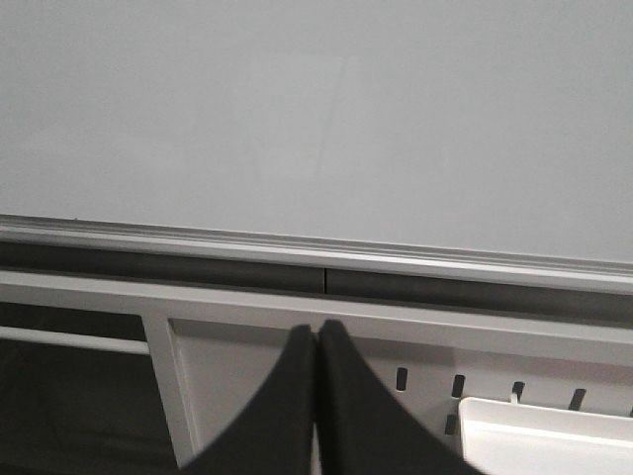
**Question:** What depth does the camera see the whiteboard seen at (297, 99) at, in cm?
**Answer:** I'd say 26.7 cm.

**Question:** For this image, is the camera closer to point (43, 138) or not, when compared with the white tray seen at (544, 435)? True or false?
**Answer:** true

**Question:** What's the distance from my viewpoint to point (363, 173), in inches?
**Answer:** Point (363, 173) sits about 11.1 in away.

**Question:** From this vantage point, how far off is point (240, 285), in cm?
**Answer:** That's 34.4 cm.

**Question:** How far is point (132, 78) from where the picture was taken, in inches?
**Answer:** I'd say 10.8 in.

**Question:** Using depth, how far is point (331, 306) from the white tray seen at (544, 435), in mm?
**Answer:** Straight line: 184 mm.

